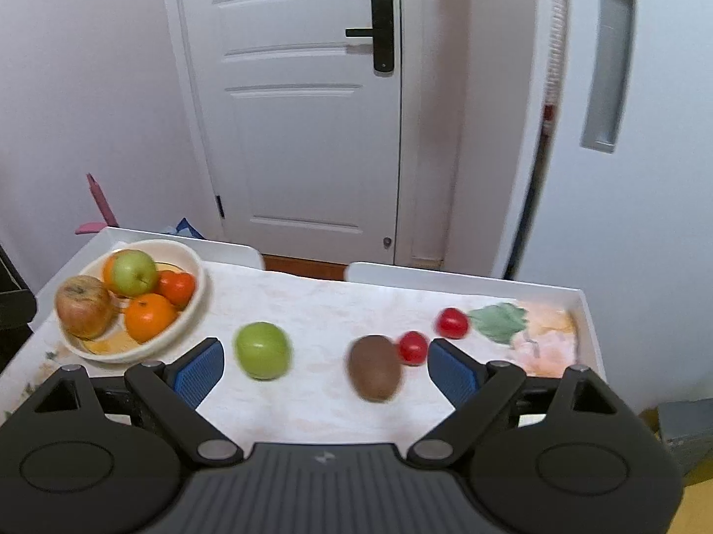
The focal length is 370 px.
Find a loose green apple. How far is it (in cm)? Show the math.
Pixel: (263, 351)
Endpoints: (234, 357), (291, 345)
Apparent span = sqrt((291 - 234)**2 + (357 - 345)**2) = 58 px
Real span ~ 5.3 cm
Depth = focal length * real span / apparent span = 370 * 5.3 / 58 = 33.8 cm
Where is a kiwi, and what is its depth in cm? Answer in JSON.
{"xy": [375, 368], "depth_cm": 30.2}
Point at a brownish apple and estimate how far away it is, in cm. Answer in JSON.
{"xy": [85, 306], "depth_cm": 33.7}
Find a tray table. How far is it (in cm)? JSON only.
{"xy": [584, 319], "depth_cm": 31.0}
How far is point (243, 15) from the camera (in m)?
1.027
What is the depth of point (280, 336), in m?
0.325
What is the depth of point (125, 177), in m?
1.074
